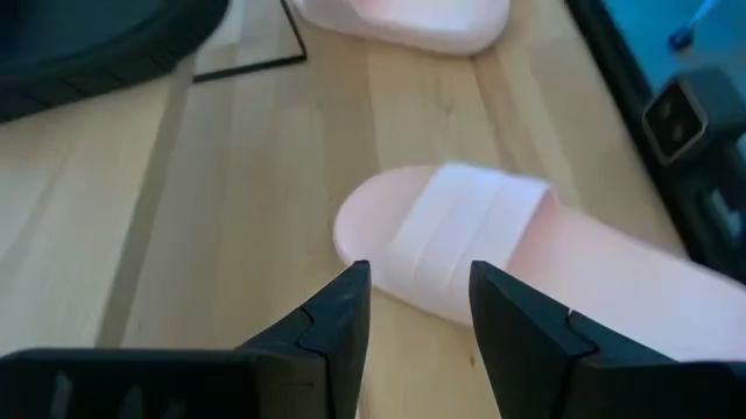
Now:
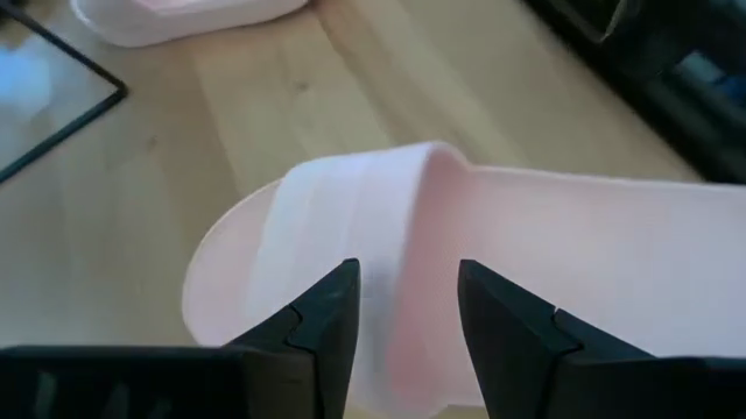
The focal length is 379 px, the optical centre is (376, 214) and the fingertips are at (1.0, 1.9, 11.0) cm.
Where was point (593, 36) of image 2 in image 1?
[661, 158]
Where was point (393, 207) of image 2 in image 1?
[513, 221]
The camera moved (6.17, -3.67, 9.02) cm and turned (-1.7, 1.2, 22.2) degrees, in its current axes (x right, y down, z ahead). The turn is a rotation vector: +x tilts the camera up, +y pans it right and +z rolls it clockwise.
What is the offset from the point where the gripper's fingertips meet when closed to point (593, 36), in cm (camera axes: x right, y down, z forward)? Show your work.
Match in image 1: (661, 158)
Lens distortion: small, but the parallax is too slight for a reliable depth
Depth ≈ 17.8 cm
Right of the camera ≈ 10.4 cm
Down from the camera ≈ -8.5 cm
Offset = (right, down, depth) − fingertips = (10.4, -8.5, 17.8) − (1.0, 1.9, 11.0) = (9.4, -10.4, 6.8) cm
Between the fingers? no
